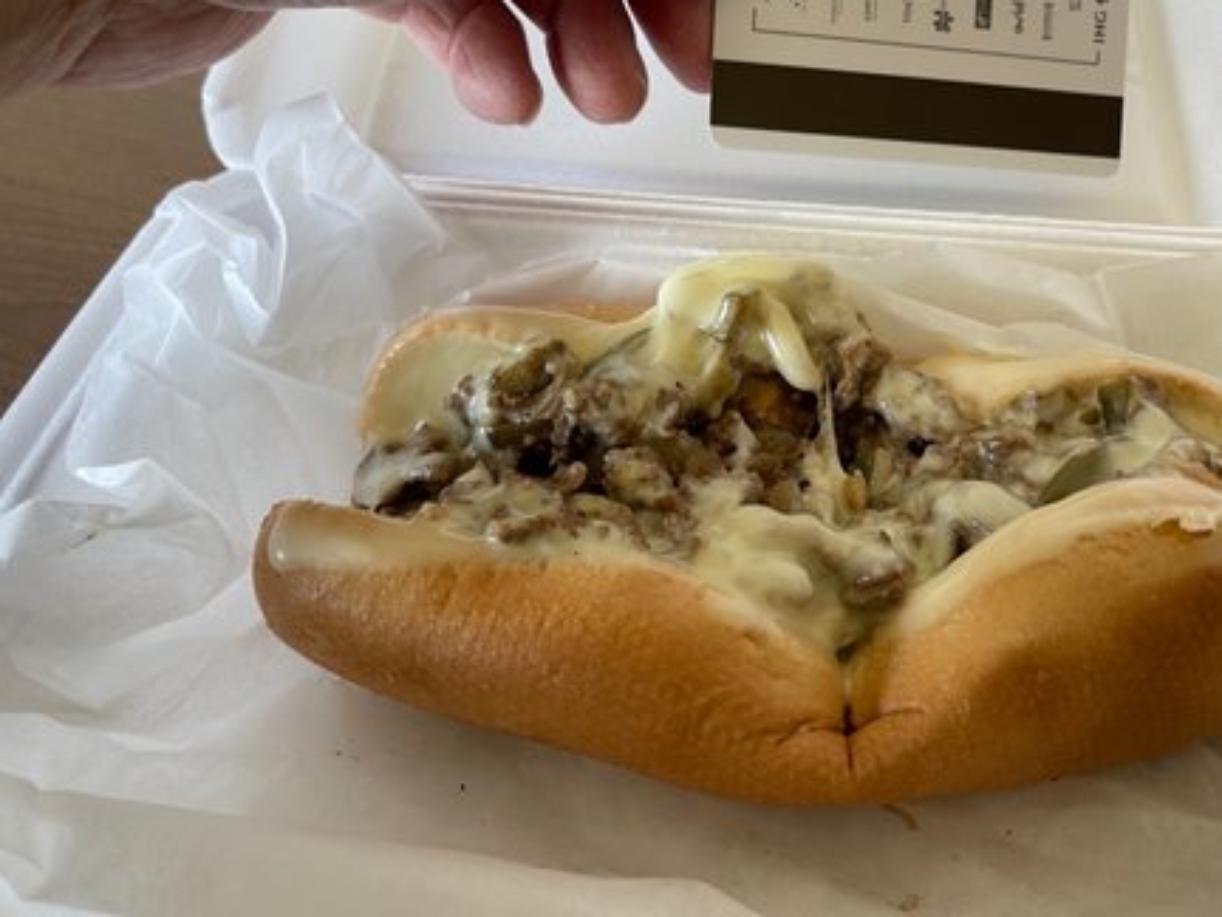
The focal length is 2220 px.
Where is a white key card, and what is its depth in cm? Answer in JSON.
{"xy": [926, 26], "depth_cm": 47.3}
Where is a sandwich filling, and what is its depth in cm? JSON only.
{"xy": [762, 445], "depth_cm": 45.5}
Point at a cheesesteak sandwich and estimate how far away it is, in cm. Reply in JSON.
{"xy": [790, 544], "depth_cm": 43.1}
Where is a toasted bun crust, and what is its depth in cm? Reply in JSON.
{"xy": [773, 700], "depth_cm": 41.7}
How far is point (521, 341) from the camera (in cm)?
46.6
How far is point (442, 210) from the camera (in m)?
0.52
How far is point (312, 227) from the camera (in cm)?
50.5
